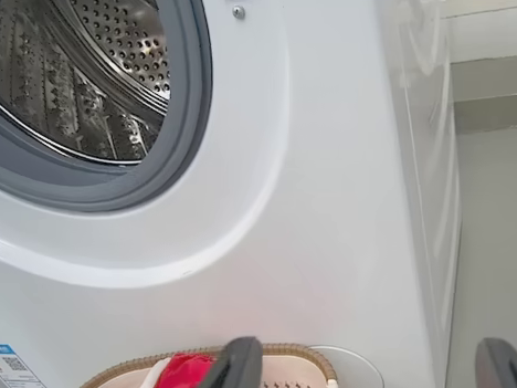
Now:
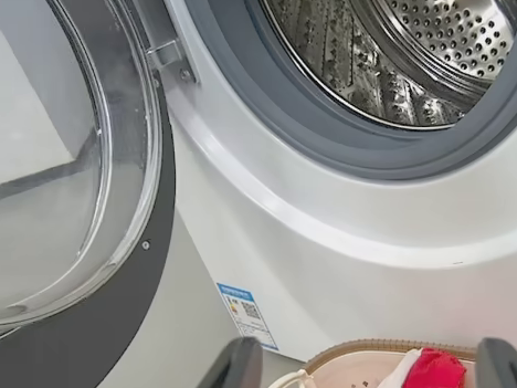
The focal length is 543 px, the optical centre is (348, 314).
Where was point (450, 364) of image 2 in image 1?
[198, 362]
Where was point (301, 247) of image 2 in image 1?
[44, 287]
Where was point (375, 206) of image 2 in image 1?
[103, 236]
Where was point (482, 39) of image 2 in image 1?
hidden
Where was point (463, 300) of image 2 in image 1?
[201, 305]
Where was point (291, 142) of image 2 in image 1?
[8, 189]
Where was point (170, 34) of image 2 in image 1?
out of view
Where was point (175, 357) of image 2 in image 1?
out of view
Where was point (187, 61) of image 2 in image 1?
out of view
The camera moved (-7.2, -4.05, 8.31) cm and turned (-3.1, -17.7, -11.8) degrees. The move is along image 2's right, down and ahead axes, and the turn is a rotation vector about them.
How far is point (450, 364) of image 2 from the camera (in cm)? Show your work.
In image 1: (198, 362)
Lens distortion: small
Corrected for the turn = (198, 362) rotated by (3.1, 17.7, 11.8) degrees = (365, 318)
Parallax in x = 365 − 450 = -85 px
Pixels from centre = 365 − 348 = 17 px
Depth = (focal length × move right − pixels from centre × move ahead) / parallax = (543 × (-7.2) − 17 × 8.31) / (-85) = (-3909.6 − 141.27) / (-85) = -4050.87 / (-85) = 47.7 cm
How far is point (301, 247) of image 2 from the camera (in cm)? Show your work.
In image 1: (44, 287)
Lens distortion: small
Corrected for the turn = (44, 287) rotated by (3.1, 17.7, 11.8) degrees = (248, 223)
Parallax in x = 248 − 301 = -53 px
Pixels from centre = 248 − 348 = -100 px
Depth = (focal length × move right − pixels from centre × move ahead) / parallax = (543 × (-7.2) − (-100) × 8.31) / (-53) = (-3909.6 − (-831)) / (-53) = -3078.6 / (-53) = 58.1 cm
